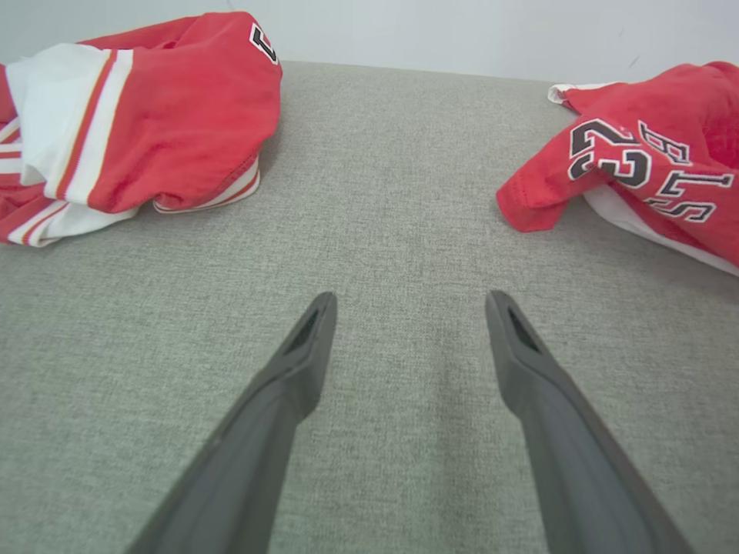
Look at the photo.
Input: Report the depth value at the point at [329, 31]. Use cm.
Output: approximately 53 cm
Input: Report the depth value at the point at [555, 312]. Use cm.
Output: approximately 15 cm
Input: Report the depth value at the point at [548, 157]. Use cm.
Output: approximately 16 cm
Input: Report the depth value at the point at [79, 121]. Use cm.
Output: approximately 18 cm
